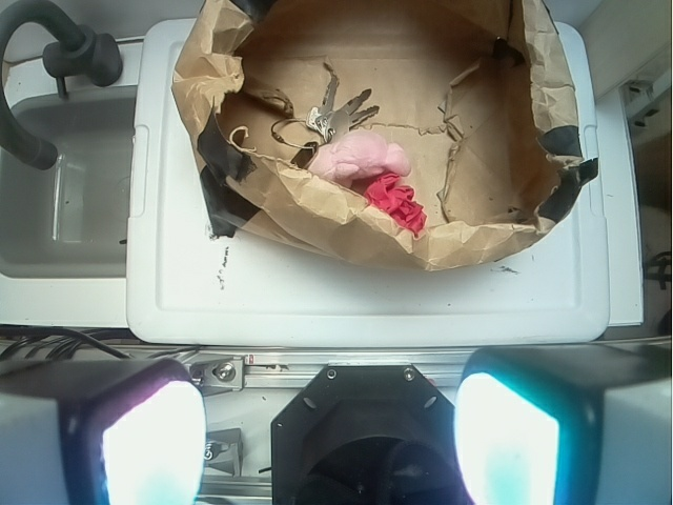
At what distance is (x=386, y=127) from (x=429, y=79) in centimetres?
6.0

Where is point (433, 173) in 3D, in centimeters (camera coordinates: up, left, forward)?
(7.4, -10.0, 30.1)

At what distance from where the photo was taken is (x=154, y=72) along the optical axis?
0.325 m

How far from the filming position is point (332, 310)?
0.294 meters

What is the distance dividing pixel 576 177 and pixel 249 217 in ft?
0.678

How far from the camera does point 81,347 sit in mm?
320

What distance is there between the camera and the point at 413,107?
0.303 metres

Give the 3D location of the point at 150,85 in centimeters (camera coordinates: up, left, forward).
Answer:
(16.6, 16.3, 32.3)

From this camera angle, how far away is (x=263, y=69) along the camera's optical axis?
305 mm

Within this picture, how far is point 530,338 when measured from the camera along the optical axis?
286 millimetres

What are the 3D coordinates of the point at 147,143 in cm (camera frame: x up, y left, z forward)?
(10.6, 16.1, 31.7)

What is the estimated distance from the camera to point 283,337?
0.294 metres

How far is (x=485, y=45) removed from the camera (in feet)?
0.948

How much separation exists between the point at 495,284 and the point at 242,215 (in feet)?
0.711

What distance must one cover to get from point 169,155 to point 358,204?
21.8 cm

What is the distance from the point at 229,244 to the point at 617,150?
369 mm

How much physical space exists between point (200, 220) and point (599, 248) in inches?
14.07

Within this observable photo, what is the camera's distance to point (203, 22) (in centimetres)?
20.5
